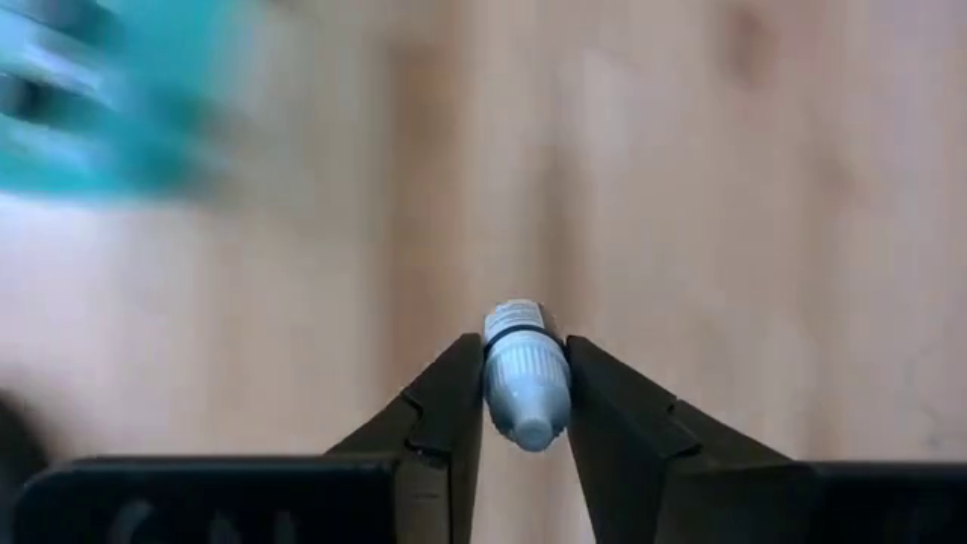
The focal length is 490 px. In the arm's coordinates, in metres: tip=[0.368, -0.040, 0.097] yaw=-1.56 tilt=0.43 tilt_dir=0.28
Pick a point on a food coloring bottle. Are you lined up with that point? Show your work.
Food coloring bottle: at (523, 370)
Going straight down, the gripper lands at: (532, 362)
Gap right in the image ~ 0.000 m
Gap up in the image ~ 0.000 m
Image right, in the arm's axes = (cos(yaw), sin(yaw)) = (cos(-1.56), sin(-1.56)) = (0.011, -1.000)
Image up, in the arm's axes = (-sin(yaw), cos(yaw)) = (1.000, 0.011)
Move = gap right * image right + gap up * image up = 0.000 * (0.011, -1.000) + 0.000 * (1.000, 0.011) = (0.000, 0.000) m
Goal = tip + move = (0.368, -0.040) + (0.000, 0.000) = (0.368, -0.040) m
Distance to move = sqrt(0.000**2 + 0.000**2) = 0.000 m
Lined up (within 0.02 m)? 0.000 < 0.02, so yes
